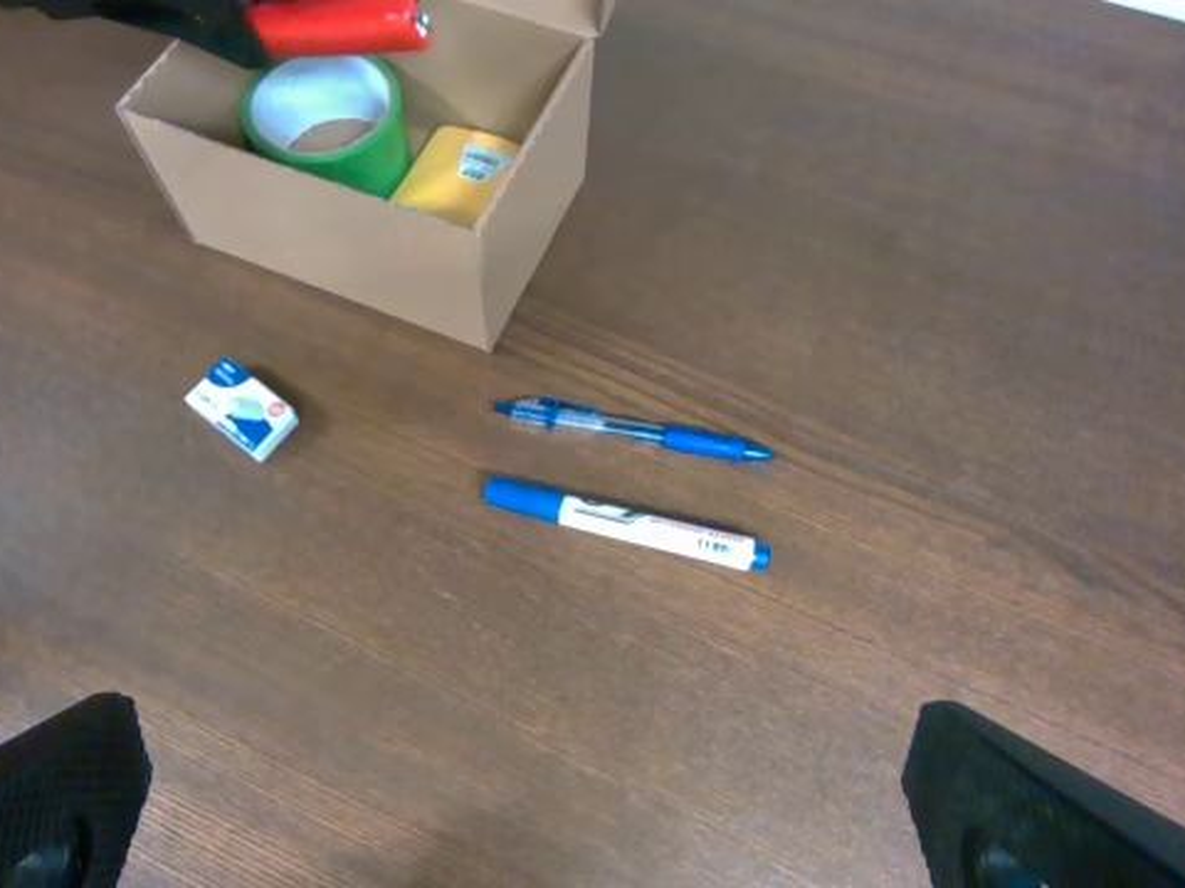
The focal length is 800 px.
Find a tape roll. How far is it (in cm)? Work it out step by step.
Location: (319, 99)
Edge pixels: (250, 85), (405, 136)
Size in pixels = sqrt((405 - 250)^2 + (136 - 85)^2) = 163 px
Physical size: about 9.3 cm
Distance from the camera = focal length * physical size / size in pixels = 800 * 9.3 / 163 = 45.6 cm
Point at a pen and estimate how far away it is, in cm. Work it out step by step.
Location: (719, 546)
Edge pixels: (484, 488), (772, 560)
Size in pixels = sqrt((772 - 484)^2 + (560 - 488)^2) = 297 px
Physical size: about 14.1 cm
Distance from the camera = focal length * physical size / size in pixels = 800 * 14.1 / 297 = 38.0 cm
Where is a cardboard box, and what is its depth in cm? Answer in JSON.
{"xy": [499, 82], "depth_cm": 44.2}
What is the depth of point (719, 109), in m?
0.510
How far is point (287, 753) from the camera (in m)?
0.356
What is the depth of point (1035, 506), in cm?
39.8
